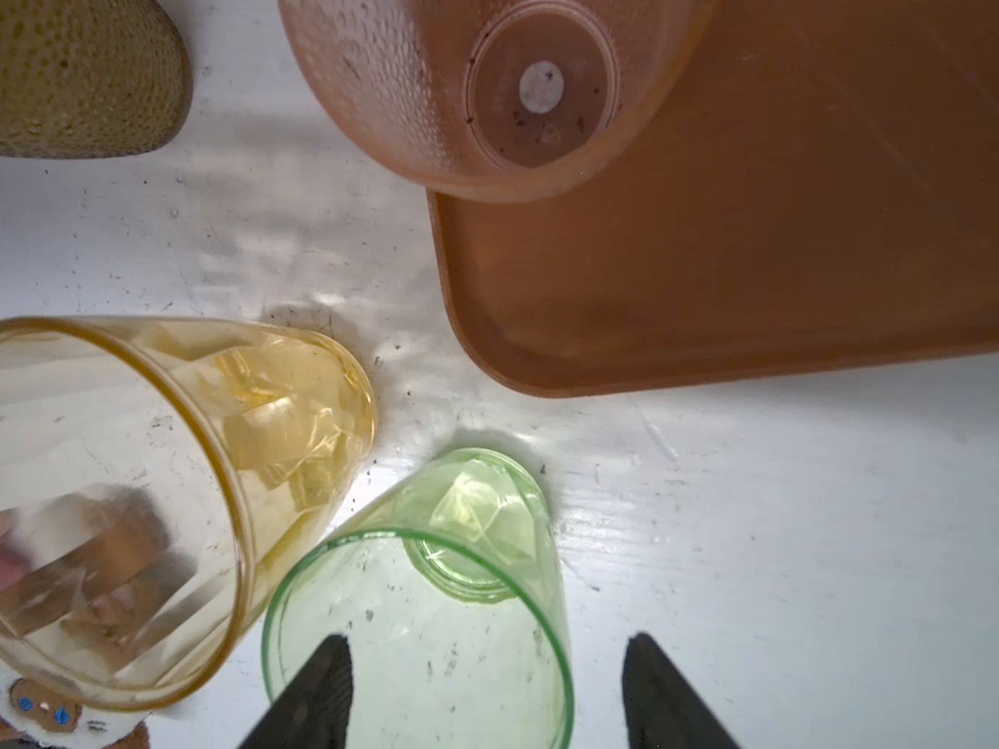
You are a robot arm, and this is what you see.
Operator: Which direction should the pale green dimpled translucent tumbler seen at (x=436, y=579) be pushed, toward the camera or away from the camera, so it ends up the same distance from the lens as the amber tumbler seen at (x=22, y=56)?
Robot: toward the camera
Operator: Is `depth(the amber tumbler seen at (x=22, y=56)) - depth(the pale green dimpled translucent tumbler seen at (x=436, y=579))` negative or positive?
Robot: negative
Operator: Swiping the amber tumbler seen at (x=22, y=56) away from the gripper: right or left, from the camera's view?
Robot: left
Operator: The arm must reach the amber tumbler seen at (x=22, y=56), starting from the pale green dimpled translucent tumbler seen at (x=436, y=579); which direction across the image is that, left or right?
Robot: left
